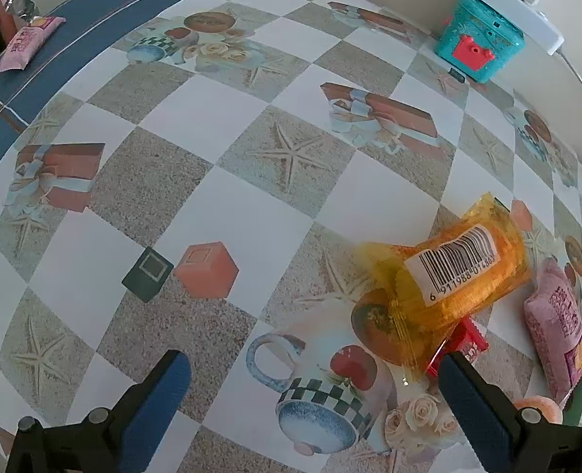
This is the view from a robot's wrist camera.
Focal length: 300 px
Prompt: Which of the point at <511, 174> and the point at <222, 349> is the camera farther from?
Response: point at <511, 174>

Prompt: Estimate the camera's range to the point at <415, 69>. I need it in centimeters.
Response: 23.9

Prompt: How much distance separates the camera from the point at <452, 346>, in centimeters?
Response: 13.8

